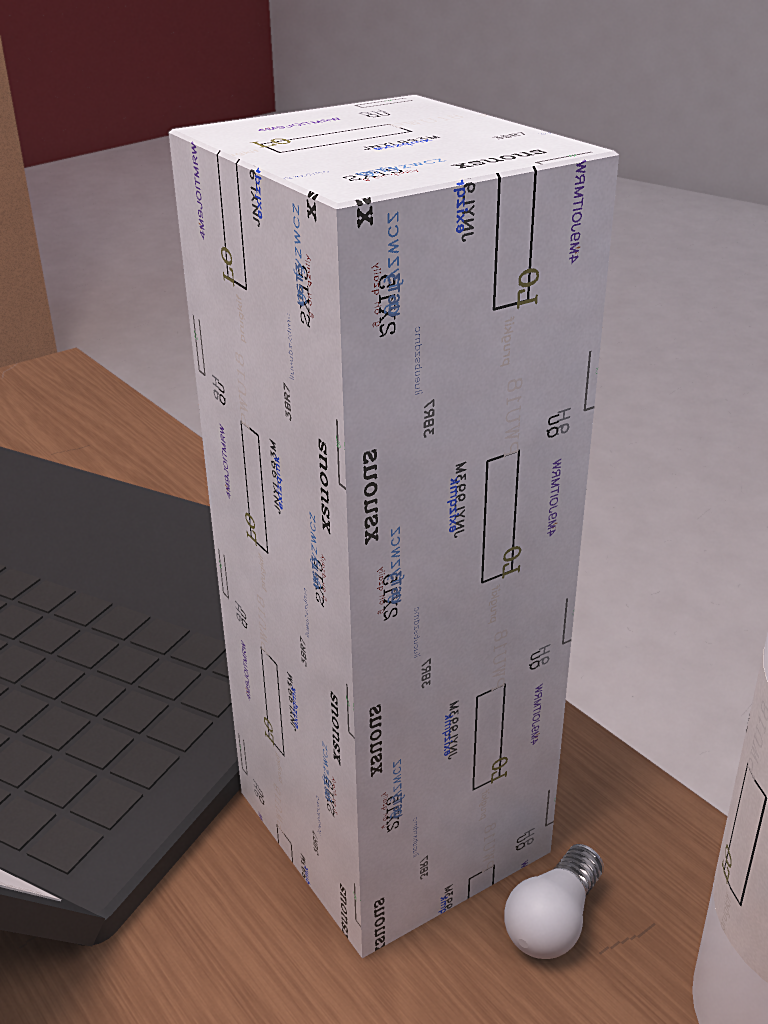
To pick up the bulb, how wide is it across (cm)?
About 1.9 centimeters.
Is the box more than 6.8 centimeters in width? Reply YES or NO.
YES.
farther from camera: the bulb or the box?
The bulb.
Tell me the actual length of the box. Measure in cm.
About 22.5 centimeters.
